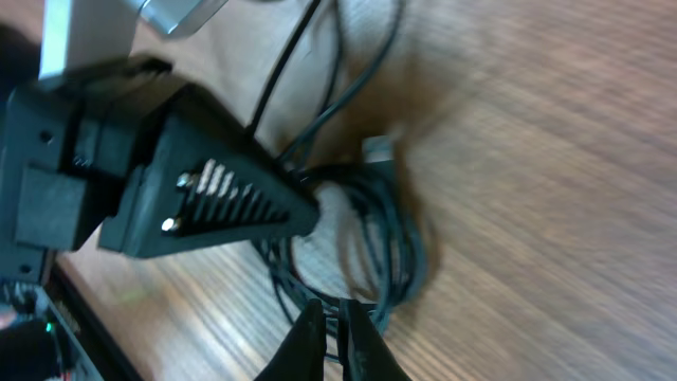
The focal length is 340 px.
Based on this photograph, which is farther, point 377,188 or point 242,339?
point 242,339

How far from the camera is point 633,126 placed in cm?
12.5

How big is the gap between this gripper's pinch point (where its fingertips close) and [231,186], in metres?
0.071

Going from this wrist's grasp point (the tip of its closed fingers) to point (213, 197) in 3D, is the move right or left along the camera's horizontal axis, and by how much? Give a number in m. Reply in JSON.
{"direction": "left", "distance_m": 0.049}

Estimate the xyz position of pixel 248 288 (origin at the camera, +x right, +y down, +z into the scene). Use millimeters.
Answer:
(-59, 67, 233)

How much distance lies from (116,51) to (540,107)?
0.174m

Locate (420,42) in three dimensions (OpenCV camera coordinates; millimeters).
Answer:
(40, -69, 161)

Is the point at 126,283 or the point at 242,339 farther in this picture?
the point at 126,283

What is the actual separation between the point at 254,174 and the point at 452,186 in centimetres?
9.0

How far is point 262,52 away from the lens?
0.209 metres

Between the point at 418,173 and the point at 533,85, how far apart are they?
0.198 feet

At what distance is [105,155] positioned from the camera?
0.308 feet

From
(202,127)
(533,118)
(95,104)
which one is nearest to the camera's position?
(95,104)

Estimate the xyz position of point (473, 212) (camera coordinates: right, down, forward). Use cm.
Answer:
(6.3, 1.0, 15.6)

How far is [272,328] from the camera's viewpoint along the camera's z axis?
22.5 centimetres

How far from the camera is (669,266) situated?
0.407 ft

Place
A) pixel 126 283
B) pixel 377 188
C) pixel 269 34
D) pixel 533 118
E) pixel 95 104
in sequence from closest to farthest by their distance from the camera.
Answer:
1. pixel 95 104
2. pixel 533 118
3. pixel 377 188
4. pixel 269 34
5. pixel 126 283

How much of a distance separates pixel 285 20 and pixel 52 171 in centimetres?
15.0

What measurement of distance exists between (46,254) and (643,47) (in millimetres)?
209

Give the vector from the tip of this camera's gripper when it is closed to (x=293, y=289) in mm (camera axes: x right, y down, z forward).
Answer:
(-25, 26, 113)

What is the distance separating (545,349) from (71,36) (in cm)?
21.9

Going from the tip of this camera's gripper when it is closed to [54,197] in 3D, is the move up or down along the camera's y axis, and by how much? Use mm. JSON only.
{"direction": "up", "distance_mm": 33}

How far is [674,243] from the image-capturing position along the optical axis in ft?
0.402

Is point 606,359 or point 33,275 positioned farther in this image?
point 606,359

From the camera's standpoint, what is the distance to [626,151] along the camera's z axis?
0.127 metres

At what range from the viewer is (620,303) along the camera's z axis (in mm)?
132

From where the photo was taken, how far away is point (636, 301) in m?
0.129
